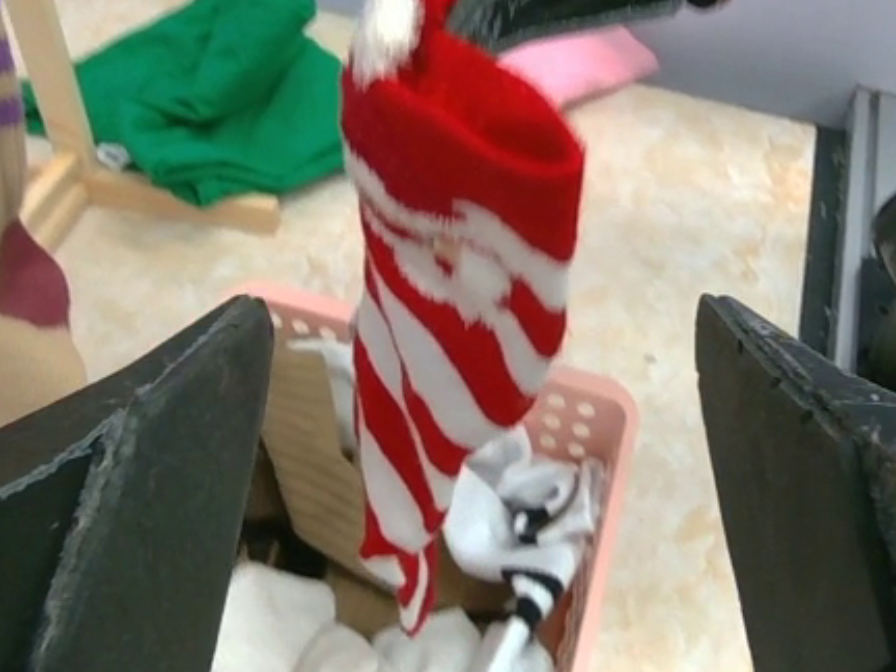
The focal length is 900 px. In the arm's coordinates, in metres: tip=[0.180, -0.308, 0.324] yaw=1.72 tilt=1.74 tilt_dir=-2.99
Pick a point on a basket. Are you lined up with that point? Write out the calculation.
Basket: at (579, 424)
Going straight down, the gripper lands: below the picture
Offset right in the picture: about 0.054 m
Offset up in the picture: about 0.160 m
Picture right, in the arm's axes = (cos(yaw), sin(yaw)) = (cos(1.72), sin(1.72)) = (-0.149, 0.989)
Picture up, in the arm's axes = (-sin(yaw), cos(yaw)) = (-0.989, -0.149)
Move = offset right * picture right + offset up * picture up = 0.054 * (-0.149, 0.989) + 0.160 * (-0.989, -0.149) = (-0.166, 0.030) m
Goal = tip + move = (0.180, -0.308) + (-0.166, 0.030) = (0.014, -0.278) m
Length of the move = sqrt((-0.166)^2 + 0.030^2) = 0.169 m
Lined up (within 0.02 m)? 0.169 >= 0.02, so no
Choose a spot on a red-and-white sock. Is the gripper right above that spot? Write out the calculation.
Red-and-white sock: at (463, 152)
Going straight down, the gripper lands: below the picture
Offset right in the picture: about -0.004 m
Offset up in the picture: about 0.014 m
Picture right, in the arm's axes = (cos(yaw), sin(yaw)) = (cos(1.72), sin(1.72)) = (-0.149, 0.989)
Picture up, in the arm's axes = (-sin(yaw), cos(yaw)) = (-0.989, -0.149)
Move = offset right * picture right + offset up * picture up = -0.004 * (-0.149, 0.989) + 0.014 * (-0.989, -0.149) = (-0.013, -0.006) m
Goal = tip + move = (0.180, -0.308) + (-0.013, -0.006) = (0.167, -0.314) m
Length of the move = sqrt((-0.013)^2 + (-0.006)^2) = 0.014 m
Lined up (within 0.02 m)? 0.014 < 0.02, so yes
